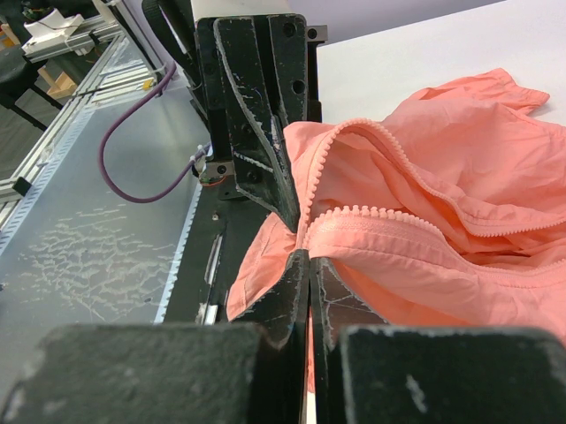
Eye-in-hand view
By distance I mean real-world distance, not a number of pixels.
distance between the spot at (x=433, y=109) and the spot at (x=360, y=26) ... 47.0 cm.
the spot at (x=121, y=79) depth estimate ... 95.8 cm.
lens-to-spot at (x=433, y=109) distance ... 34.9 cm.
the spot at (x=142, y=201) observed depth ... 55.3 cm.
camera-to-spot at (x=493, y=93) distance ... 47.1 cm.
